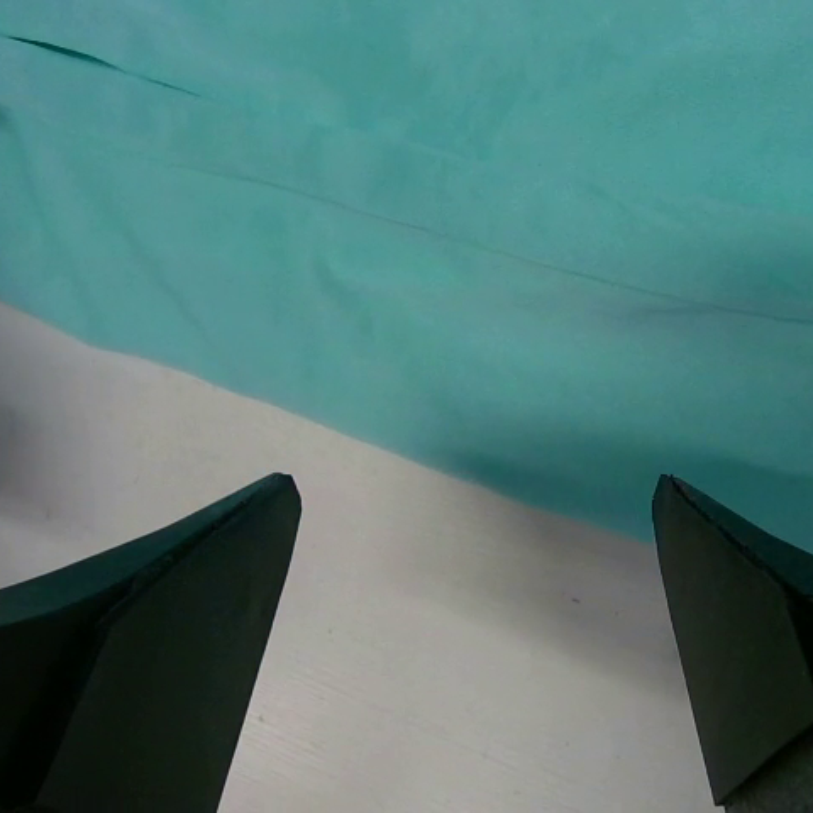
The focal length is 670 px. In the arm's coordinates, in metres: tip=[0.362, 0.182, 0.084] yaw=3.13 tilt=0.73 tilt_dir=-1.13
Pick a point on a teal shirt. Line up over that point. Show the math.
Teal shirt: pixel (554, 205)
Going straight down, the gripper lands at: (564, 419)
Gap right in the picture ≈ -0.004 m
Gap up in the picture ≈ 0.065 m
Picture right, in the arm's axes = (cos(yaw), sin(yaw)) = (cos(3.13), sin(3.13)) = (-1.000, 0.012)
Picture up, in the arm's axes = (-sin(yaw), cos(yaw)) = (-0.012, -1.000)
Move = gap right · picture right + gap up · picture up = -0.004 · (-1.000, 0.012) + 0.065 · (-0.012, -1.000) = (0.003, -0.065) m
Target = tip + move = (0.362, 0.182) + (0.003, -0.065) = (0.365, 0.117) m
Length of the move = √(0.003² + (-0.065)²) = 0.065 m
Lined up before moving (within 0.02 m)? 0.065 ≥ 0.02, so no
